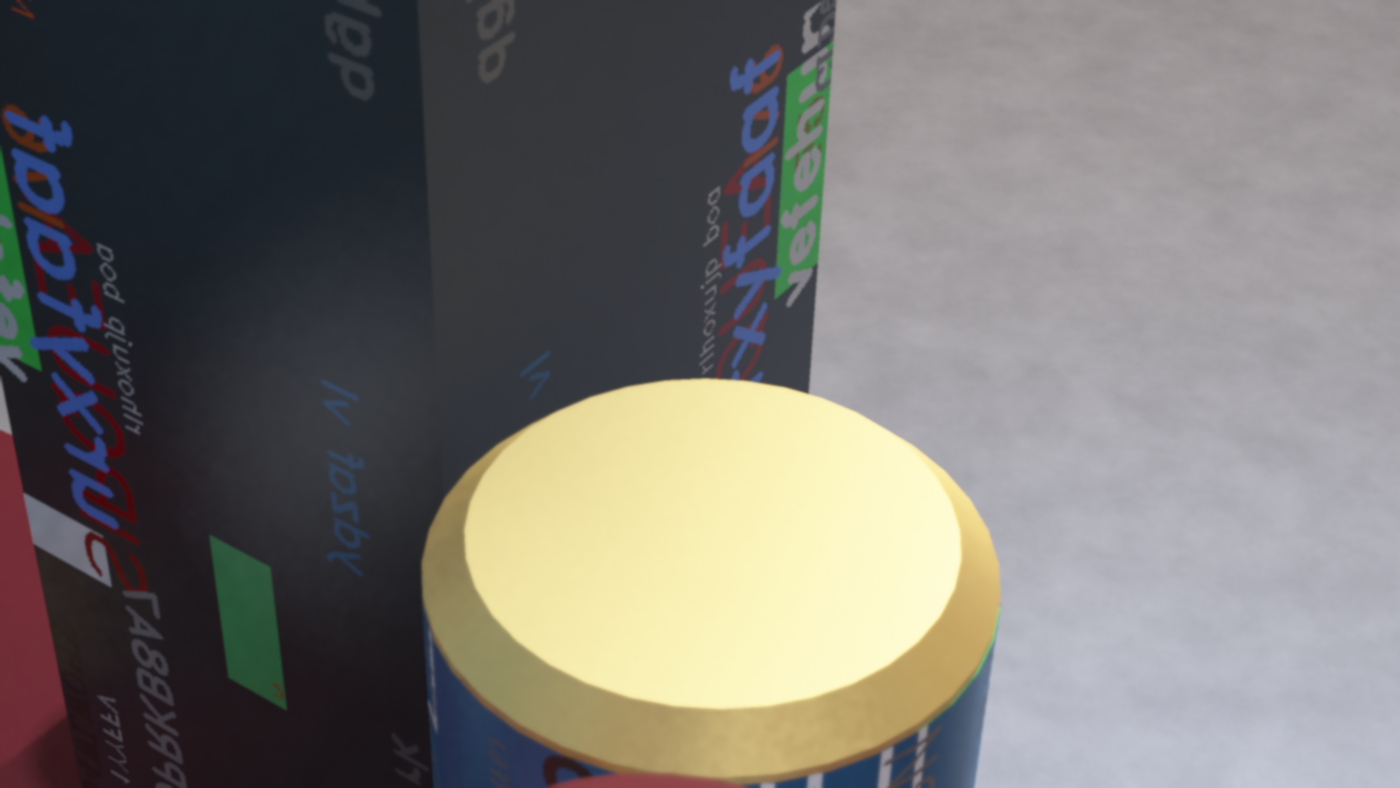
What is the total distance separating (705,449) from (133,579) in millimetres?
99

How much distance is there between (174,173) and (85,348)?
0.118ft

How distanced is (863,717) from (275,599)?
0.098m

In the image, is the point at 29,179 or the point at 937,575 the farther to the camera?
the point at 29,179

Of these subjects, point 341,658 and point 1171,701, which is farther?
point 1171,701

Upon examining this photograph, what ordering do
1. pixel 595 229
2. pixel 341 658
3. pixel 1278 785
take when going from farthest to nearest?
pixel 1278 785
pixel 341 658
pixel 595 229

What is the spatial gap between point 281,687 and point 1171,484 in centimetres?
149.8

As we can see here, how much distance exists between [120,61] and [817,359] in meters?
1.605

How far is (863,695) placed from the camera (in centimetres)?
19.8

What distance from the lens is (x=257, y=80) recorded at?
0.226 metres

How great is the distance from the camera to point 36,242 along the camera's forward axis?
0.263 metres

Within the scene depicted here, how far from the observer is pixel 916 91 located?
2.163 meters

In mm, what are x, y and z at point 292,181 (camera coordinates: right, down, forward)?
(-40, -21, 231)

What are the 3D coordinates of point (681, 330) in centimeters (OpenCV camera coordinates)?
(-0.2, -0.7, 27.4)

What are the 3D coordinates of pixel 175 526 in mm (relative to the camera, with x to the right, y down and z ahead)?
(-62, 16, 277)

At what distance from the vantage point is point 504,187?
23.1cm

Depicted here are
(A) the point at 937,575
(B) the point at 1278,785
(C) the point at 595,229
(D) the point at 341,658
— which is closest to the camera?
(A) the point at 937,575

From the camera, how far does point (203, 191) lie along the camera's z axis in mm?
240

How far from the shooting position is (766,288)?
28.9 centimetres

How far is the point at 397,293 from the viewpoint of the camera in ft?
0.755

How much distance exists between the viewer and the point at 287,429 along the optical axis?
0.830 ft

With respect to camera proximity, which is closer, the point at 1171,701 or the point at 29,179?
the point at 29,179

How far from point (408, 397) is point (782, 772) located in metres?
0.064
